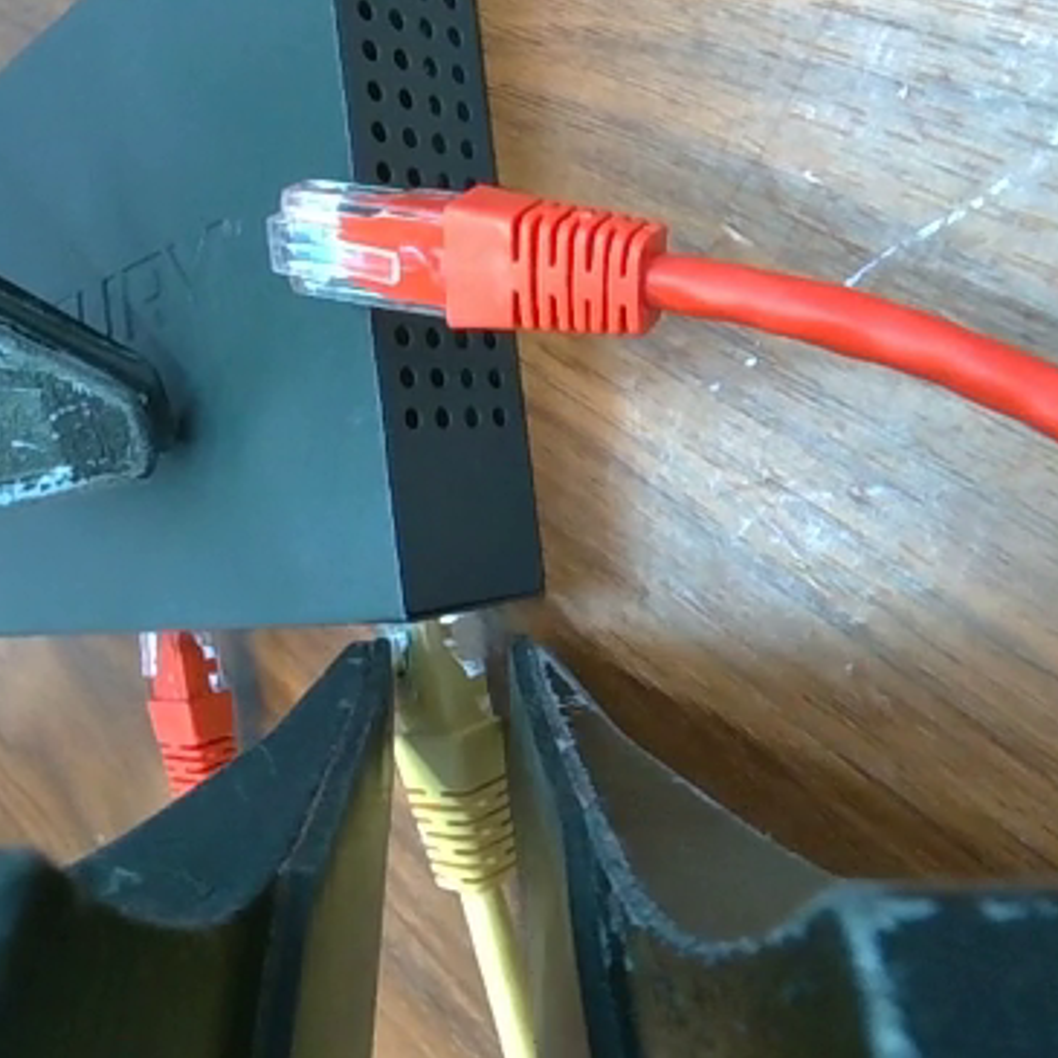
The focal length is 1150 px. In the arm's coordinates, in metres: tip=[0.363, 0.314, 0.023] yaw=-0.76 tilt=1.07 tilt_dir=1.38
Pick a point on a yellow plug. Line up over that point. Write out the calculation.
Yellow plug: at (450, 737)
Going straight down, the gripper lands at: (453, 662)
Offset right in the image ≈ 0.003 m
Offset up in the image ≈ -0.009 m
Image right, in the arm's axes = (cos(yaw), sin(yaw)) = (cos(-0.76), sin(-0.76)) = (0.725, -0.689)
Image up, in the arm's axes = (-sin(yaw), cos(yaw)) = (0.689, 0.725)
Move = offset right * image right + offset up * image up = 0.003 * (0.725, -0.689) + (-0.009) * (0.689, 0.725) = (-0.004, -0.009) m
Target = tip + move = (0.363, 0.314) + (-0.004, -0.009) = (0.359, 0.305) m
Distance to move = sqrt((-0.004)^2 + (-0.009)^2) = 0.010 m
Lined up before moving (within 0.02 m)? 0.010 < 0.02, so yes
